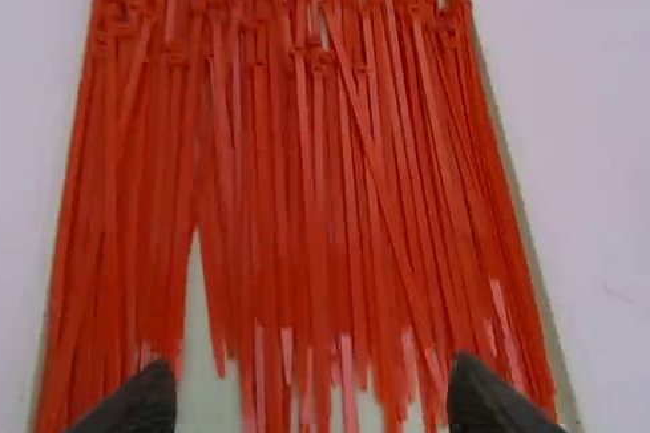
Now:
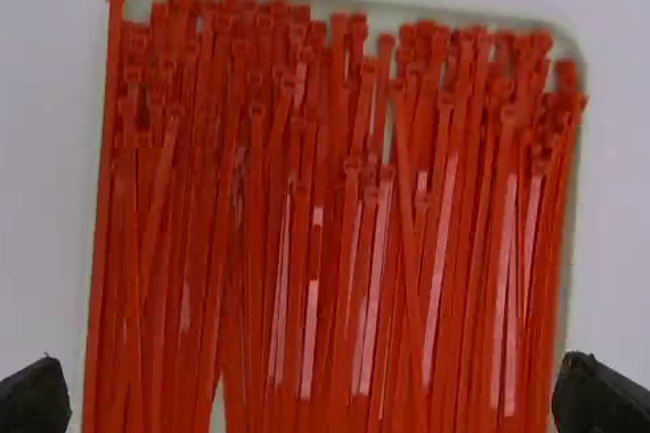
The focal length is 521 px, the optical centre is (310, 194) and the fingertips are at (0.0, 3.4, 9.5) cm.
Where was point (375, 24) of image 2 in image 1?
out of view
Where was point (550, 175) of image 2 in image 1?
[459, 46]
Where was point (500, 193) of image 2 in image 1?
[423, 62]
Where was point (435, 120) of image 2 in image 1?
[359, 22]
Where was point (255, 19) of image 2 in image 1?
out of view
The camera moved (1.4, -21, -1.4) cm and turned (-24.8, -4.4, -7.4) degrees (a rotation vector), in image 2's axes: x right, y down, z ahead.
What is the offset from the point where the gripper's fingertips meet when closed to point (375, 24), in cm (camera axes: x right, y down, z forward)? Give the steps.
Match in image 1: out of view, so can't triangulate
Estimated depth ≈ 28.8 cm
Right of the camera = (x - centre x) × depth / focal length = (375 - 310) × 28.8 / 521 = 3.6 cm
Down from the camera = (y - centre y) × depth / focal length = (24 - 194) × 28.8 / 521 = -9.4 cm
Offset = (right, down, depth) - fingertips = (3.6, -9.4, 28.8) - (0.0, 3.4, 9.5) = (3.6, -12.8, 19.3) cm
Between the fingers? no
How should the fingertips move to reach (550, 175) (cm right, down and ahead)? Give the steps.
Match in image 1: (459, 46)
Lens distortion: small
With the camera's turn undone = (459, 46) rotated by (24.8, 4.4, 7.4) degrees = (590, -230)
Shift in y = -230 - 175 = -405 px
Pixels from centre = -230 - 194 = -424 px
Depth = (focal length × move down - pixels from centre × move ahead) / shift = (521 × (-21) - (-424) × (-1.4)) / (-405) = (-10941 - 593.6) / (-405) = -11534.6 / (-405) = 28.5 cm
Right of the camera = (x - centre x) × depth / focal length = (550 - 310) × 28.5 / 521 = 13.1 cm
Down from the camera = (y - centre y) × depth / focal length = (175 - 194) × 28.5 / 521 = -1.0 cm
Offset = (right, down, depth) - fingertips = (13.1, -1.0, 28.5) - (0.0, 3.4, 9.5) = (13.1, -4.4, 19.0) cm
Between the fingers? no
